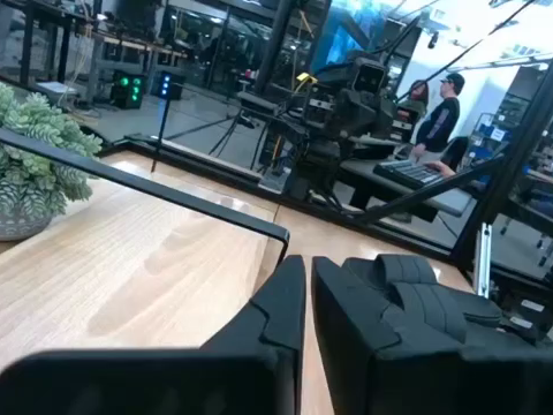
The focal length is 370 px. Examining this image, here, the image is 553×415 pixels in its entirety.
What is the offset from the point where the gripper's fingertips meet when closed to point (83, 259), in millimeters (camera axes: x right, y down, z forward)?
(-173, 24, 203)

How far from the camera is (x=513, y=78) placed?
3297mm

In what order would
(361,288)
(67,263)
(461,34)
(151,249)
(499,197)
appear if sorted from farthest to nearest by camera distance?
(461,34) > (499,197) > (151,249) > (67,263) > (361,288)

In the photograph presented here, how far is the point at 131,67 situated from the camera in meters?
3.94

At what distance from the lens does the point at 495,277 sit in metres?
0.78

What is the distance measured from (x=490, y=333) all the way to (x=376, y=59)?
0.44m

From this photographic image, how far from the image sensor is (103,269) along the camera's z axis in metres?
0.31

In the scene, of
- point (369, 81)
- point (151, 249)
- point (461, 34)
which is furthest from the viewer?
point (461, 34)

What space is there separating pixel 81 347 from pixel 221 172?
1.842 feet

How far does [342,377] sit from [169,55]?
4.35m

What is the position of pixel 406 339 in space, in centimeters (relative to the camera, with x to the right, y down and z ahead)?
(2.1, 2.2, 6.1)

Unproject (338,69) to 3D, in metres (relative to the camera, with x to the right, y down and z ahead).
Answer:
(0.103, -0.230, 0.624)

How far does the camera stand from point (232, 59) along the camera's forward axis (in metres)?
3.90

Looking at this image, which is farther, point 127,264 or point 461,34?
point 461,34

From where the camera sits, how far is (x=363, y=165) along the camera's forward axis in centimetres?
115.3

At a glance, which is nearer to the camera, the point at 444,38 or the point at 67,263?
the point at 67,263

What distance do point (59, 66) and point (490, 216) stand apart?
4.29 metres

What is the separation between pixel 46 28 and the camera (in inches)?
145.60

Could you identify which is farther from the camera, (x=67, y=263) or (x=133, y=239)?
(x=133, y=239)

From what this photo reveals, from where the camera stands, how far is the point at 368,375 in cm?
6.3

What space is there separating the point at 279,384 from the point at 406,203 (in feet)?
2.53

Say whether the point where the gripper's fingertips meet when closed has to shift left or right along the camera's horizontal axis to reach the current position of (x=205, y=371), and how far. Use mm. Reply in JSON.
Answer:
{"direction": "left", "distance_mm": 17}

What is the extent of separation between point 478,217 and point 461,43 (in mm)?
3514

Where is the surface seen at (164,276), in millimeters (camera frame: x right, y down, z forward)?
(-98, 60, 325)

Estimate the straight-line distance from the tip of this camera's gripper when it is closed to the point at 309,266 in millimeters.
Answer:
446

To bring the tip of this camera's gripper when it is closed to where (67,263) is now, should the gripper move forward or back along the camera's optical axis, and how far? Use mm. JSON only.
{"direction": "forward", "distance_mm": 193}

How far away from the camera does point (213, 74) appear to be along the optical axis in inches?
155.60
